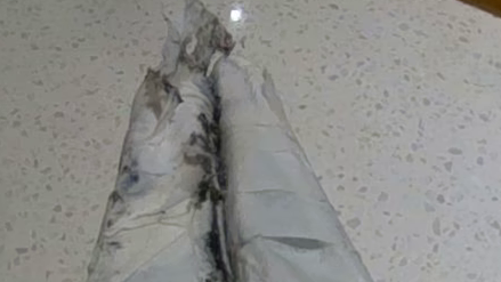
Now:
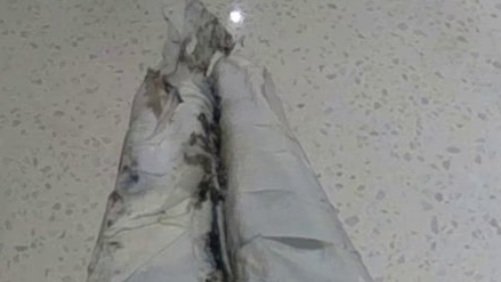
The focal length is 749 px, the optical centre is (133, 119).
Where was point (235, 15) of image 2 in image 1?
[236, 15]
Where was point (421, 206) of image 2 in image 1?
[423, 207]
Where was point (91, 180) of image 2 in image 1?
[92, 183]
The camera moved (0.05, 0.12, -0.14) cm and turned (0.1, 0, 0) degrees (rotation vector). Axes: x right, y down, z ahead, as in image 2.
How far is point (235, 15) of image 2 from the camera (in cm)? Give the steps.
In image 1: (236, 15)
Lens distortion: small
With the camera's turn undone = (236, 15) rotated by (-0.1, 0, 0) degrees = (236, 16)
Disparity in x = 236 - 235 = 1 px, too small to triangulate
Depth by eye: about 38.6 cm
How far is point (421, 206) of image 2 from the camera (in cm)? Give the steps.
In image 1: (423, 207)
Lens distortion: small
With the camera's turn undone = (423, 207) rotated by (-0.1, 0, 0) degrees = (423, 208)
Disparity in x = 423 - 421 = 2 px, too small to triangulate
Depth by eye: about 31.3 cm
